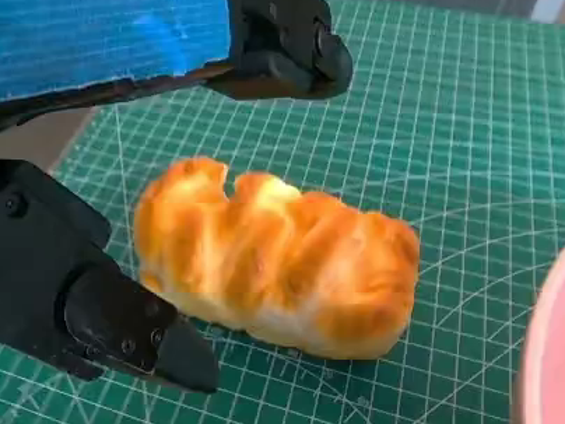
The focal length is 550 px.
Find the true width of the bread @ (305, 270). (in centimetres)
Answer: 5.7 centimetres
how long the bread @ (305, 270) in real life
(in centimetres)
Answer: 10.6 centimetres
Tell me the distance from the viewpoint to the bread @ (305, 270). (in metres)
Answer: 0.190 metres
